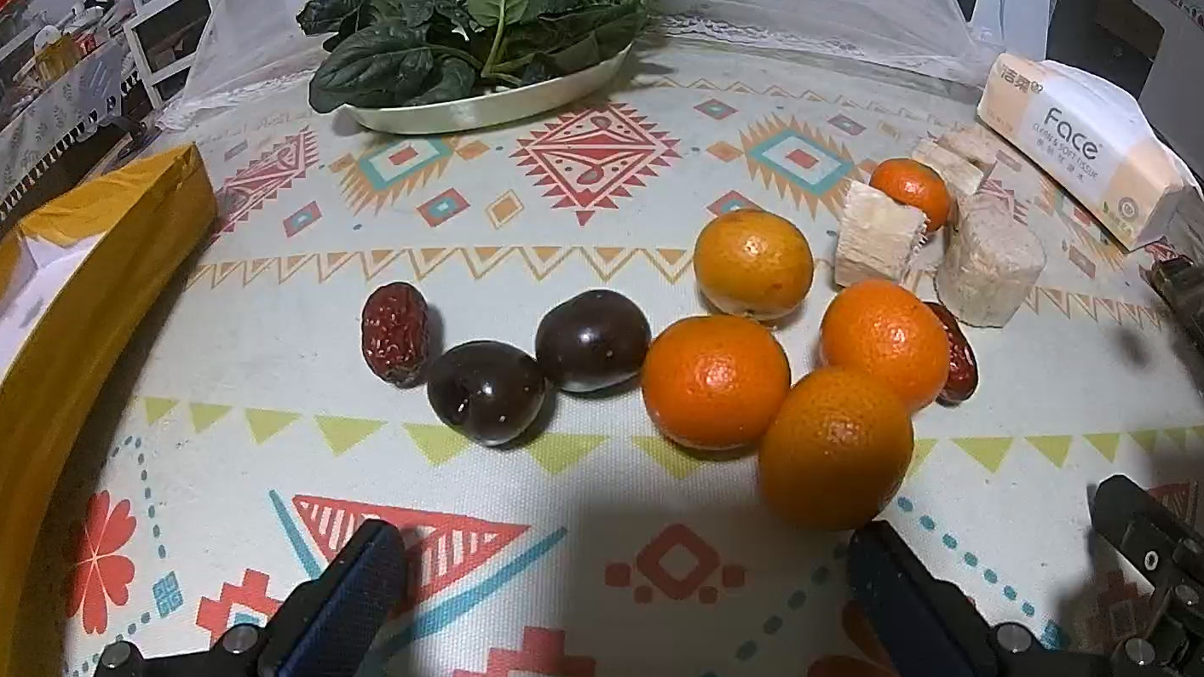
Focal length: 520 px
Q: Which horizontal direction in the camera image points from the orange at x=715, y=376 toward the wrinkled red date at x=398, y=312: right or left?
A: Left.
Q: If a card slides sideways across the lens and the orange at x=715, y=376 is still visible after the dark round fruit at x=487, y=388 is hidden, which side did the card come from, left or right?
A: Left.
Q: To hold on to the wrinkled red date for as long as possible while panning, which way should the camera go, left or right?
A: Left.
